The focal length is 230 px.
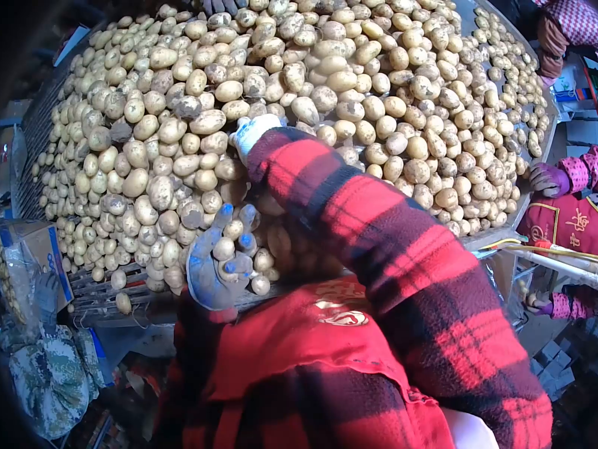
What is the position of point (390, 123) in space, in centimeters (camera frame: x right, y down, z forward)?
(16.9, -19.7, 38.4)

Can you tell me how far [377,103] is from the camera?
15.01 inches

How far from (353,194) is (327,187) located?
31mm

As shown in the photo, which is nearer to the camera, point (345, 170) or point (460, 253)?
point (460, 253)

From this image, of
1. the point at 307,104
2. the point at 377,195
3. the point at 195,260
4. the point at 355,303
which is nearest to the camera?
the point at 377,195

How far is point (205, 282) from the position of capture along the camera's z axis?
0.990 feet

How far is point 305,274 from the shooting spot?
0.47 m

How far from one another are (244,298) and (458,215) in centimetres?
51.3

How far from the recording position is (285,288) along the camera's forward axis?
473mm

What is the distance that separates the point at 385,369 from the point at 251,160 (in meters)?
0.25

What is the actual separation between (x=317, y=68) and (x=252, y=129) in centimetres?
20.6

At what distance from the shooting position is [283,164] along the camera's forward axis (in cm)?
23.7

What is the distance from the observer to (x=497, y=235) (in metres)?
0.44

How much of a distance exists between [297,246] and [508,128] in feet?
2.04

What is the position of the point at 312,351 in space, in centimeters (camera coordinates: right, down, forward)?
(0.9, 9.6, 15.6)

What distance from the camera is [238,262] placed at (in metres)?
0.29

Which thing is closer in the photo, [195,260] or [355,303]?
[355,303]

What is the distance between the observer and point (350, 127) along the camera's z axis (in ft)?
1.32

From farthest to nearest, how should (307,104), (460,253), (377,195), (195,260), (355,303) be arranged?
(307,104) > (195,260) > (355,303) > (377,195) > (460,253)

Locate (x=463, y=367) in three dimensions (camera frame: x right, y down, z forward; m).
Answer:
(0.109, 0.097, 0.103)

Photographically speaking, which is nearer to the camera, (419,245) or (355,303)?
(419,245)

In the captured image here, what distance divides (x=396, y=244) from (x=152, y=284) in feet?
1.75

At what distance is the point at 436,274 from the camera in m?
0.15
